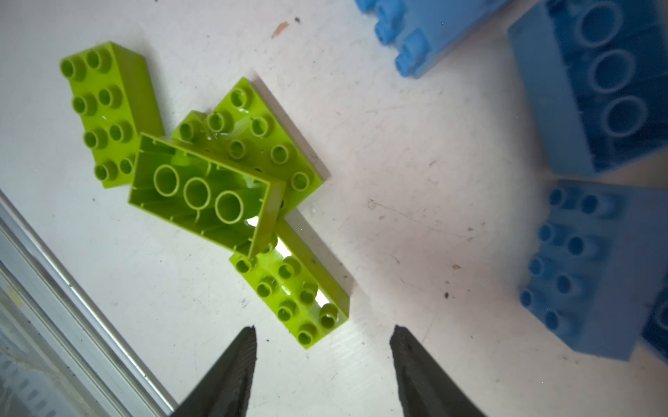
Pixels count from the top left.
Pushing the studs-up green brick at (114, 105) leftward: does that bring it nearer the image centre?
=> no
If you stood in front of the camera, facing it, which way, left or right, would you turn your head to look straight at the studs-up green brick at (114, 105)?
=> right
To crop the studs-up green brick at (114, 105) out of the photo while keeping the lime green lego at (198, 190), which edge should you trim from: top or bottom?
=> top
